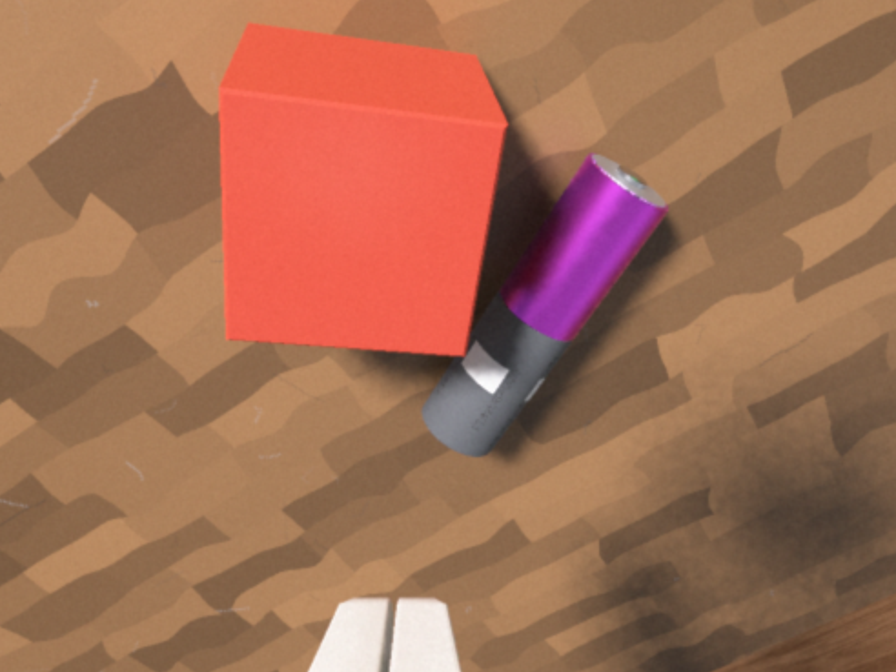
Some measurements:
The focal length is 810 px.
Q: Horizontal alignment with the battery located at (543, 303) requires moving which way, left or right?
A: right
Q: fingertips to the battery located at (543, 303), forward component along the gripper's axis only? (in millimetres) Number only.
A: 76
Q: how much do we shift the wrist sideways to center the fingers on the cube located at (356, 192)
(in millimetres) Number only. Count right as positive.
A: -8
Q: how far are the fingertips from the surface at (463, 649)? (in millimetres) Number only.
A: 160
